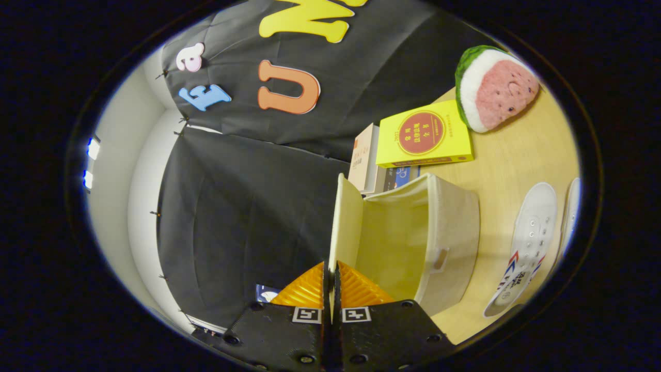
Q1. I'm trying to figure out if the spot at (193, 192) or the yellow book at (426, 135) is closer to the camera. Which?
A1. yellow book at (426, 135)

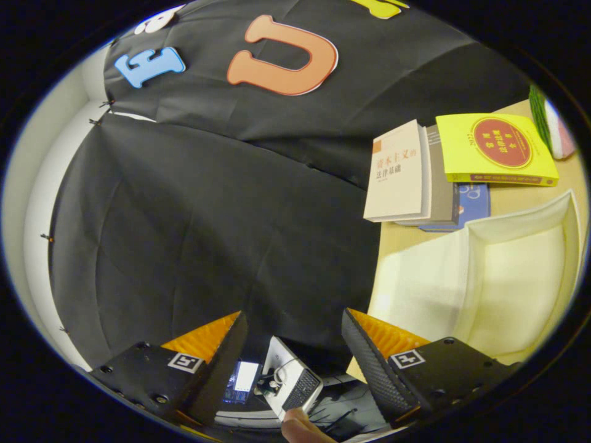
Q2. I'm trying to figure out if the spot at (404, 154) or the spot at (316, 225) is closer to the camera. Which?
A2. spot at (404, 154)

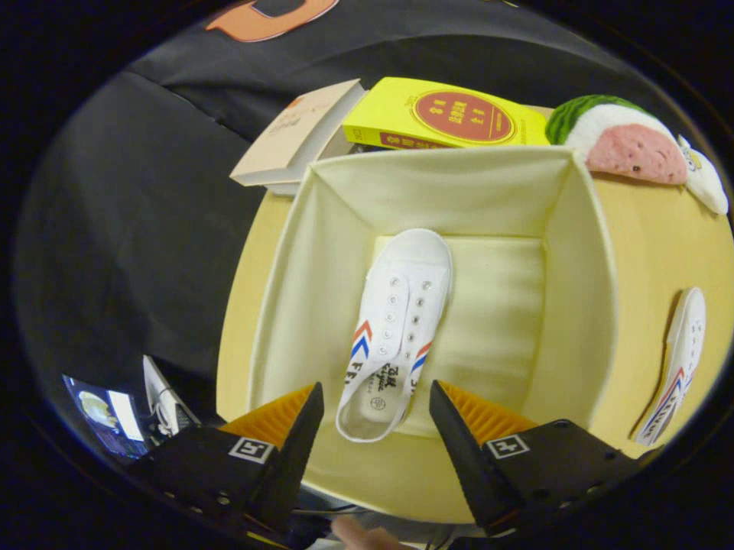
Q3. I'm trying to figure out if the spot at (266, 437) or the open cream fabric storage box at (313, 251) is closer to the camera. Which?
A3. spot at (266, 437)

